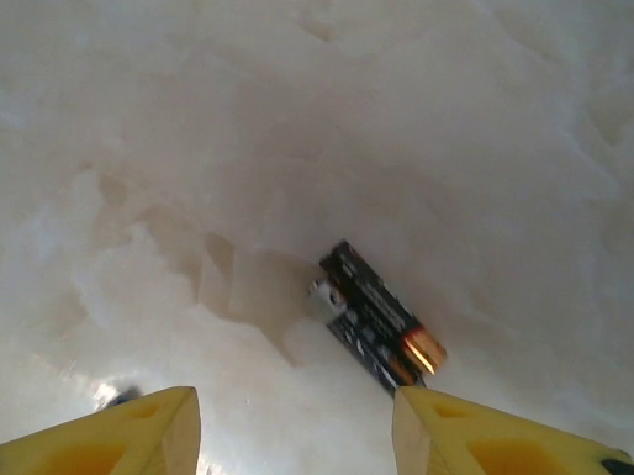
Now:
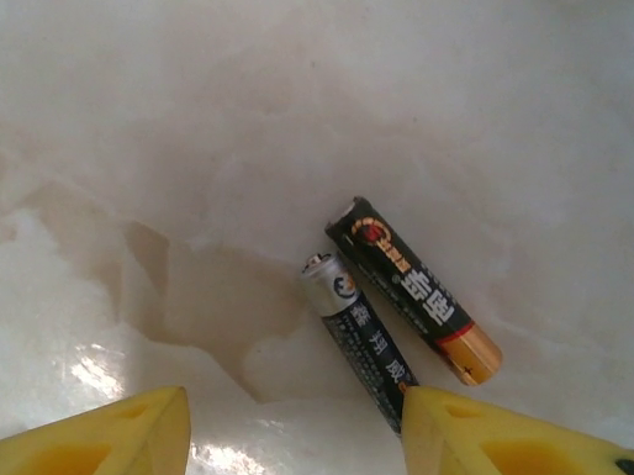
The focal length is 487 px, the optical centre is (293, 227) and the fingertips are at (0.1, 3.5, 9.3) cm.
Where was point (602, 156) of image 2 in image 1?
[544, 191]
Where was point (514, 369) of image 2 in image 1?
[484, 350]
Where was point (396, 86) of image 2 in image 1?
[395, 142]
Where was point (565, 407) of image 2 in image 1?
[524, 382]
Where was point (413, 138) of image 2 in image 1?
[407, 177]
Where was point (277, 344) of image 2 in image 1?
[307, 324]
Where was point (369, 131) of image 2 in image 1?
[375, 172]
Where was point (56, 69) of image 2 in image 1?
[165, 130]
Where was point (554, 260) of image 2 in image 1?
[513, 267]
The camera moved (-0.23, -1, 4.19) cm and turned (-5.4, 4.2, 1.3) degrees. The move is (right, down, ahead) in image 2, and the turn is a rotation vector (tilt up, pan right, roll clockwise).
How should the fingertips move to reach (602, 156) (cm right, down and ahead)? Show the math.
Same point in image 1: (544, 191)
Lens distortion: small
Without the rotation = (544, 191) rotated by (5.4, -4.2, -1.3) degrees = (502, 141)
Shift in x = 502 - 602 = -100 px
Pixels from centre = 502 - 293 = 209 px
Depth = (focal length × move right - pixels from centre × move ahead) / shift = (487 × (-0.23) - 209 × 4.19) / (-100) = (-112.01 - 875.71) / (-100) = -987.72 / (-100) = 9.9 cm
Right of the camera = (x - centre x) × depth / focal length = (602 - 293) × 9.9 / 487 = 6.3 cm
Down from the camera = (y - centre y) × depth / focal length = (156 - 227) × 9.9 / 487 = -1.4 cm
From the fingertips = (right, down, depth) - fingertips = (6.3, -1.4, 9.9) - (0.1, 3.5, 9.3) = (6.2, -4.9, 0.6) cm
Would closing now pinch that exact spot? no
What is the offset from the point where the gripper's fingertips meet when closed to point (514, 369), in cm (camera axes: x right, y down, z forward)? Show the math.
Same point in image 1: (484, 350)
Lens distortion: small
Without the rotation = (484, 350) rotated by (5.4, -4.2, -1.3) degrees = (443, 296)
Shift in y = 296 - 369 = -73 px
Pixels from centre = 296 - 227 = 69 px
Depth = (focal length × move down - pixels from centre × move ahead) / shift = (487 × (-1) - 69 × 4.19) / (-73) = (-487 - 289.11) / (-73) = -776.11 / (-73) = 10.6 cm
Right of the camera = (x - centre x) × depth / focal length = (514 - 293) × 10.6 / 487 = 4.8 cm
Down from the camera = (y - centre y) × depth / focal length = (369 - 227) × 10.6 / 487 = 3.1 cm
From the fingertips = (right, down, depth) - fingertips = (4.8, 3.1, 10.6) - (0.1, 3.5, 9.3) = (4.7, -0.4, 1.3) cm
Would closing now pinch that exact spot? maybe
